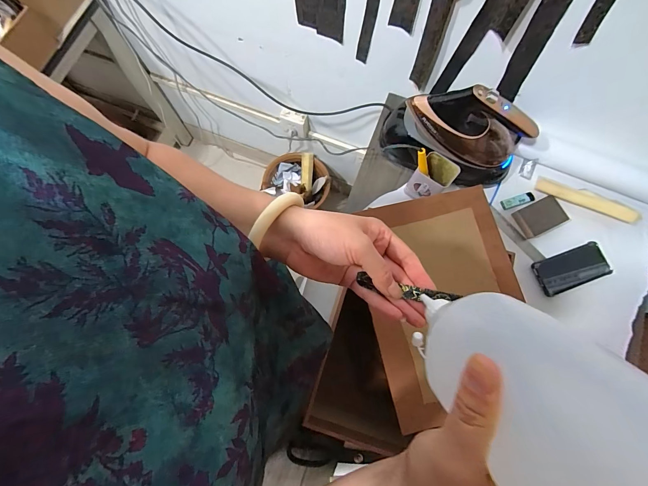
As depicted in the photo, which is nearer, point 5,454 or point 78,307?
point 5,454

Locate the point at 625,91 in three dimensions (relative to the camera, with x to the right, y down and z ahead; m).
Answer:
(0.568, -0.284, 0.583)

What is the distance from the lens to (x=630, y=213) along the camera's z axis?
69.4 centimetres

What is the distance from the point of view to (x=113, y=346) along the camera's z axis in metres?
0.165

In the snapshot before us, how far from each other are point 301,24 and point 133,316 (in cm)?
77.2

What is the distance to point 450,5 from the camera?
561 mm

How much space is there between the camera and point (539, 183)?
28.71 inches

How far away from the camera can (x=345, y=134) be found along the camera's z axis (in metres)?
1.055

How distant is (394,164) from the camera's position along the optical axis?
2.489 ft

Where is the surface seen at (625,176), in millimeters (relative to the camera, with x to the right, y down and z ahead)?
(686, -150, 704)

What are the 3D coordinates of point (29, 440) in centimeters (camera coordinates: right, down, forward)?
(-12.1, 8.1, 12.7)

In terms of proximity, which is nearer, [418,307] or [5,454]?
[5,454]

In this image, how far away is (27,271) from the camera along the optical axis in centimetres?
14.0

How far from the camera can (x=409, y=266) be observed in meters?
0.294

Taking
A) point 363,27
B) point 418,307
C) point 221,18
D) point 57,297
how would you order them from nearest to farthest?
point 57,297 < point 418,307 < point 363,27 < point 221,18

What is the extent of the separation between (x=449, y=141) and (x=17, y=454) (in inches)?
28.91

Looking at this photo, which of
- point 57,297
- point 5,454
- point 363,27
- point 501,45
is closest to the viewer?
point 5,454

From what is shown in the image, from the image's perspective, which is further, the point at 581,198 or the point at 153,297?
the point at 581,198

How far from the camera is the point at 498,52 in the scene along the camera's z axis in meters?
0.607

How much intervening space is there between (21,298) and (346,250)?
19.7 centimetres

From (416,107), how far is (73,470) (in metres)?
0.709

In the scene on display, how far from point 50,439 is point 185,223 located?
12.9 centimetres

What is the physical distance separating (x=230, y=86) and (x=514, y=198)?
91.9cm
